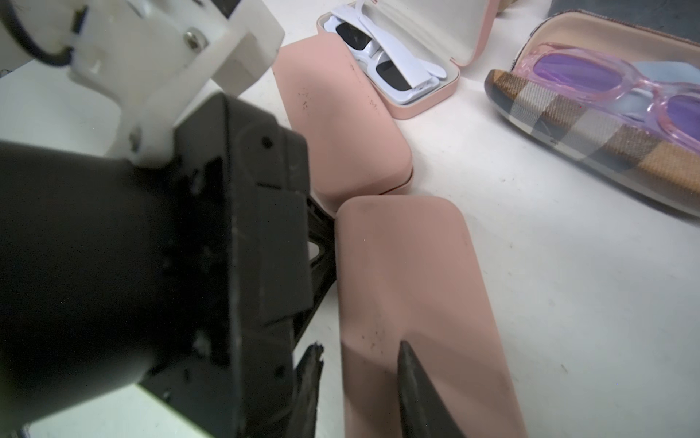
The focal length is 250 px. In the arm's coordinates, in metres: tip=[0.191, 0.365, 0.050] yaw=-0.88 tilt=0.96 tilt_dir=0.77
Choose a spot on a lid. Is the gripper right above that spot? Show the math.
Lid: at (450, 25)
Spot straight below the gripper: (351, 358)
Gap right in the picture ~ 0.081 m
Gap up in the picture ~ 0.229 m
Picture right, in the arm's axes = (cos(yaw), sin(yaw)) = (cos(-0.88), sin(-0.88)) = (0.637, -0.771)
Picture up, in the arm's axes = (-sin(yaw), cos(yaw)) = (0.771, 0.637)
Move = gap right * picture right + gap up * picture up = 0.081 * (0.637, -0.771) + 0.229 * (0.771, 0.637) = (0.228, 0.083) m
New position = tip + move = (0.191, 0.365) + (0.228, 0.083) = (0.419, 0.448) m
Distance to move = sqrt(0.228**2 + 0.083**2) = 0.243 m
Lined up (within 0.02 m)? 0.243 >= 0.02, so no
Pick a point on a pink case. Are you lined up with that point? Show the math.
Pink case: at (361, 158)
Spot straight below the gripper: (351, 358)
Gap right in the picture ~ 0.004 m
Gap up in the picture ~ 0.107 m
Picture right, in the arm's axes = (cos(yaw), sin(yaw)) = (cos(-0.88), sin(-0.88)) = (0.637, -0.771)
Picture up, in the arm's axes = (-sin(yaw), cos(yaw)) = (0.771, 0.637)
Move = gap right * picture right + gap up * picture up = 0.004 * (0.637, -0.771) + 0.107 * (0.771, 0.637) = (0.085, 0.065) m
New position = tip + move = (0.191, 0.365) + (0.085, 0.065) = (0.276, 0.430) m
Distance to move = sqrt(0.085**2 + 0.065**2) = 0.107 m
Lined up (within 0.02 m)? 0.107 >= 0.02, so no
